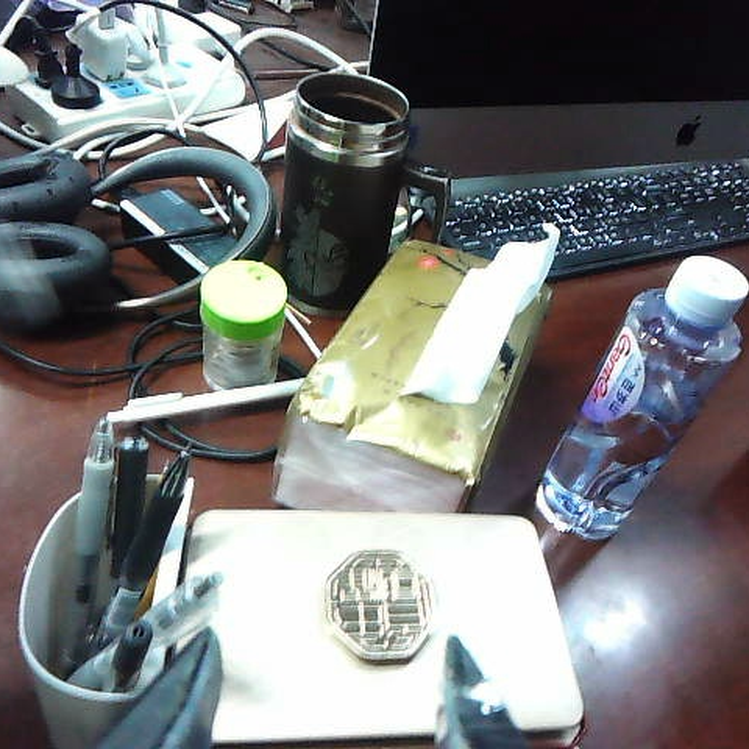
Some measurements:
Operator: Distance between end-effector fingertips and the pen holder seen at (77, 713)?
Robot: 194 millimetres
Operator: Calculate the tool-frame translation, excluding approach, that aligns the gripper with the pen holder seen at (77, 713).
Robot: left 100 millimetres, down 145 millimetres
